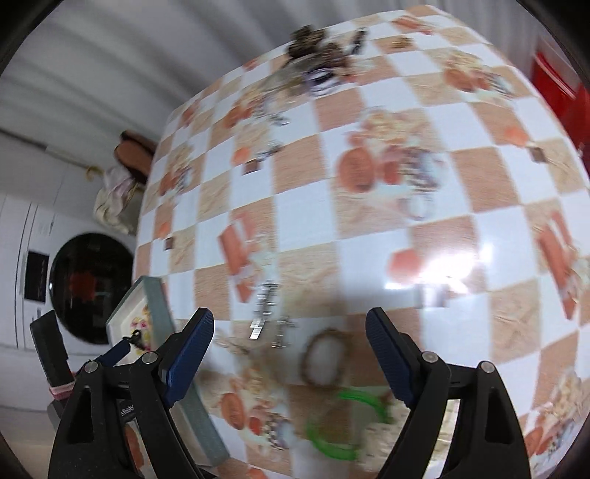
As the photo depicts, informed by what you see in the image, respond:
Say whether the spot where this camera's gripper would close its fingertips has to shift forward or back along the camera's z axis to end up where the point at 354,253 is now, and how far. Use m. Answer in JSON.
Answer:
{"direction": "forward", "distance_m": 0.062}

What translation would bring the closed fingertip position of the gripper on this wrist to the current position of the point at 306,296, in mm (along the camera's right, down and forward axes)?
(14, 5, 75)

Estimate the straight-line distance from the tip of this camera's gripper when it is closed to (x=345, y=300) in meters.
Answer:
0.074

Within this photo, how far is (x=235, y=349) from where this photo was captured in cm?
22.8

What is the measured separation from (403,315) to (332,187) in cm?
13.5

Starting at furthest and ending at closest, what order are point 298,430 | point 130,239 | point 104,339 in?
point 130,239
point 104,339
point 298,430

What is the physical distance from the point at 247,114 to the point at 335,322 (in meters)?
0.320

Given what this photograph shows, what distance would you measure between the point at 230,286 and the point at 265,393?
0.125 meters

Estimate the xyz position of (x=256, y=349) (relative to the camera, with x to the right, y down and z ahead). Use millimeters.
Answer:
(-33, 100, 216)

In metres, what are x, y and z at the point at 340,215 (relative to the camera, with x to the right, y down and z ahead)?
(0.048, -0.033, 0.204)

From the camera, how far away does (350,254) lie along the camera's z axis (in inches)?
7.58

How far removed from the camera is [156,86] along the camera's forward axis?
514 millimetres

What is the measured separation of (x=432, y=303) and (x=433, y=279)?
0.063 ft

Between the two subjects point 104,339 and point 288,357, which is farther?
point 104,339

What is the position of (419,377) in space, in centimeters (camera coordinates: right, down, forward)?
(4.6, 4.5, 6.2)

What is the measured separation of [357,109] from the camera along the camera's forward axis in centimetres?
21.7

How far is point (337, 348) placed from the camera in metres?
0.180

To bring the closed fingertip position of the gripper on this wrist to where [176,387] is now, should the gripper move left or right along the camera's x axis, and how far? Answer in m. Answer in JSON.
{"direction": "left", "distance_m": 0.042}

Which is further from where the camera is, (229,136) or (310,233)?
(229,136)

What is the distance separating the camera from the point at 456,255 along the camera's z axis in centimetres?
14.8

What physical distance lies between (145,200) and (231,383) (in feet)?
1.280

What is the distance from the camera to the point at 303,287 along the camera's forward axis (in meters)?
0.207

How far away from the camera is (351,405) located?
0.161 metres

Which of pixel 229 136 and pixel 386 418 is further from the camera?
pixel 229 136

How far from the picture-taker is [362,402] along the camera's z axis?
157 mm

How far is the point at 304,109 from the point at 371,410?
0.343m

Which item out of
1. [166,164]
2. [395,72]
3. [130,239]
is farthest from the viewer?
[130,239]
